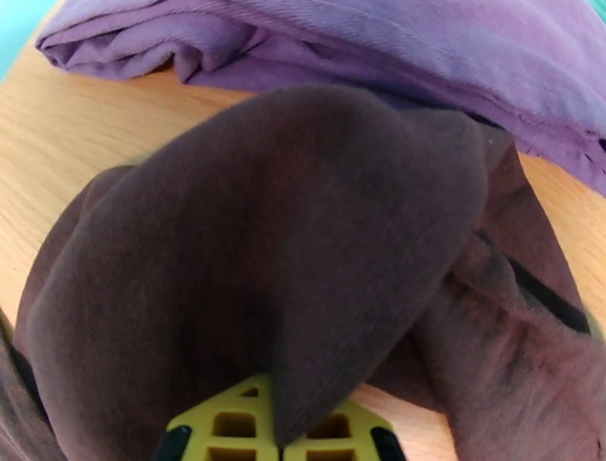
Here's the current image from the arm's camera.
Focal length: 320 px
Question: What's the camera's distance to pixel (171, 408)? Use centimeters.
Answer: Somewhere near 9.1 centimeters.

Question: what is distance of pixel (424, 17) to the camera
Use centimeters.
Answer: It's about 8.4 centimeters away.

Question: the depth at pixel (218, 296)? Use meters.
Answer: Approximately 0.095 meters.

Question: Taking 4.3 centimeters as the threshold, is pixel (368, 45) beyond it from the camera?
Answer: Yes.

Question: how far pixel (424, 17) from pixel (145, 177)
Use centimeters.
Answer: Roughly 10.8 centimeters.

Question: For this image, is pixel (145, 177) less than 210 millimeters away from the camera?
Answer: Yes.

